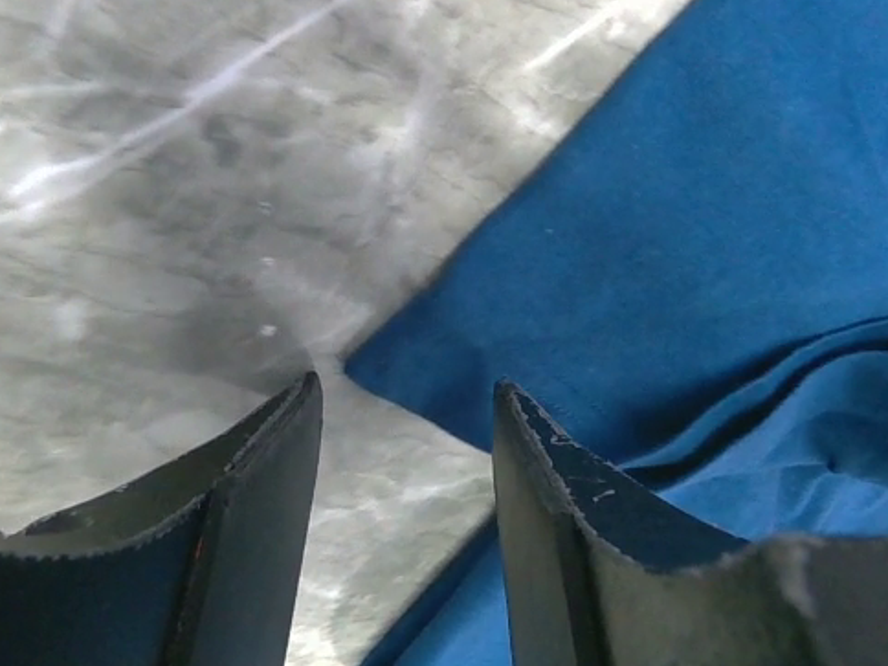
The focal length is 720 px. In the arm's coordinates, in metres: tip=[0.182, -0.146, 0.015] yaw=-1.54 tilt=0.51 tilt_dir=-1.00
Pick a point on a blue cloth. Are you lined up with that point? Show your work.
Blue cloth: pixel (754, 261)
Spot straight below the gripper: (391, 373)
Gap right in the picture ≈ 0.081 m
Gap up in the picture ≈ 0.018 m
Picture right, in the arm's axes = (cos(yaw), sin(yaw)) = (cos(-1.54), sin(-1.54)) = (0.031, -1.000)
Picture up, in the arm's axes = (-sin(yaw), cos(yaw)) = (1.000, 0.031)
Move = gap right × picture right + gap up × picture up = 0.081 × (0.031, -1.000) + 0.018 × (1.000, 0.031) = (0.021, -0.080) m
Goal = tip + move = (0.182, -0.146) + (0.021, -0.080) = (0.203, -0.226) m
Length of the move = √(0.021² + (-0.080)²) = 0.083 m
Lined up (within 0.02 m)? 0.083 ≥ 0.02, so no
